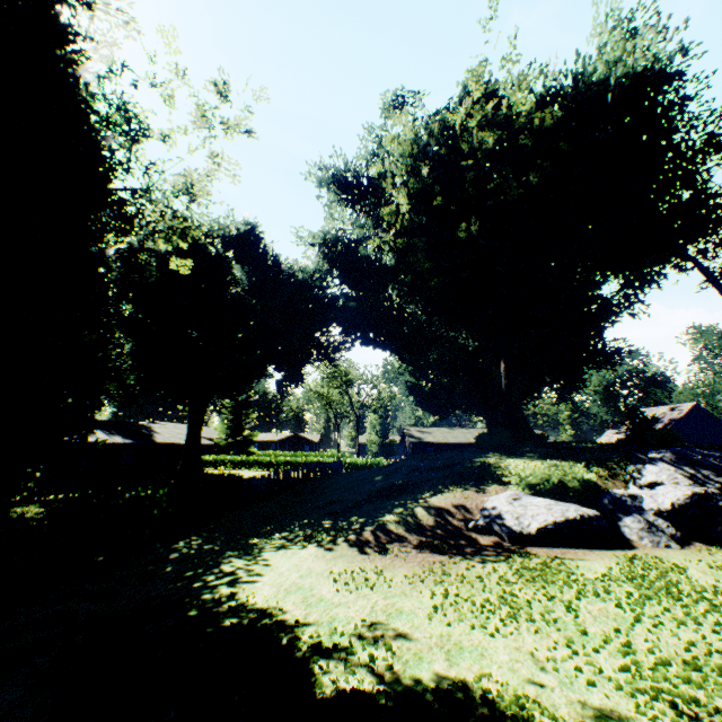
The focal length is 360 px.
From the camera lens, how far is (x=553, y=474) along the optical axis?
44.1ft

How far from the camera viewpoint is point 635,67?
19766 mm

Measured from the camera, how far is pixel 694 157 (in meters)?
19.7

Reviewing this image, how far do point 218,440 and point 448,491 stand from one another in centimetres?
6100

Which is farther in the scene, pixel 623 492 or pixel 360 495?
pixel 360 495

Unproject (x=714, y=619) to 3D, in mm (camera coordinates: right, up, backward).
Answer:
(6356, -4653, -6488)

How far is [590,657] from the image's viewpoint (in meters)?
5.23

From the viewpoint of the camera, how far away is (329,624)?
20.1 feet

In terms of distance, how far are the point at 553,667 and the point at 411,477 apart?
48.6 feet

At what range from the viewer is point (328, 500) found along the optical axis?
66.5 feet

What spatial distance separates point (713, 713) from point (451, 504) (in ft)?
31.5

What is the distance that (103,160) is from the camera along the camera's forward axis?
11602 mm

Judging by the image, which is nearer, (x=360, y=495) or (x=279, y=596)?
(x=279, y=596)

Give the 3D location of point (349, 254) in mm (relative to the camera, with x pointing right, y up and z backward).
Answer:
(-1020, 9182, -31094)

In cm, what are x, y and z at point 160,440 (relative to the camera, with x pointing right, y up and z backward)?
(-2188, -869, -3944)

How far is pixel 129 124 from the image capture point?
40.8ft

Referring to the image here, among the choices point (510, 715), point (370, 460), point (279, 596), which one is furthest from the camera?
point (370, 460)

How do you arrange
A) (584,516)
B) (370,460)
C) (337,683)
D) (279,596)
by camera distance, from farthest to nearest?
(370,460), (584,516), (279,596), (337,683)

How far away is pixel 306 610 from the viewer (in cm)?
674

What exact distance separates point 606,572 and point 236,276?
113ft

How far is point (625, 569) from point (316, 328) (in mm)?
30724

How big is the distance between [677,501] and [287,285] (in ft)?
99.7

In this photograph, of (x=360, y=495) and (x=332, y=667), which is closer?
(x=332, y=667)
